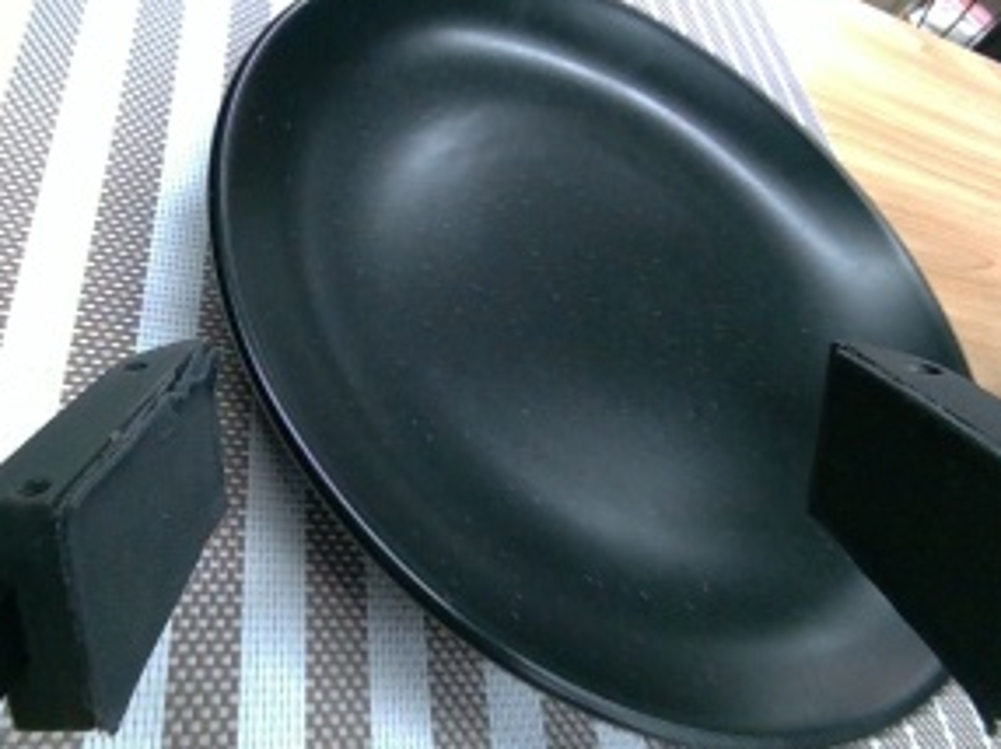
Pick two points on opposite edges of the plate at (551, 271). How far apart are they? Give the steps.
Actual span ≈ 19.1 cm
Opposite edges: (273, 24), (936, 687)
Span in the image = √((936 - 273)² + (687 - 24)²) = 938 px
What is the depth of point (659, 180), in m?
0.235
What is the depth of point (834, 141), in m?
0.316
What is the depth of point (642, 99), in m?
0.239
